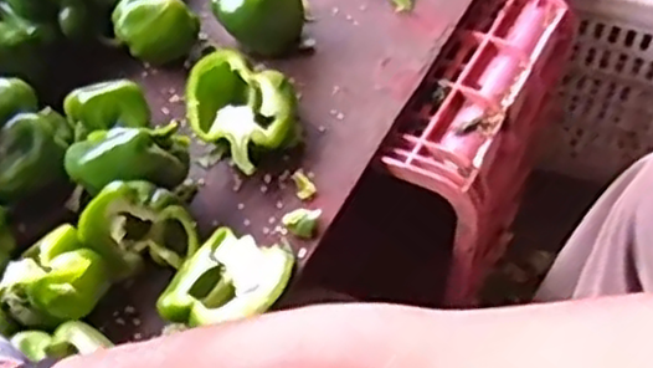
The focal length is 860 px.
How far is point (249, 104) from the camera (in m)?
0.663
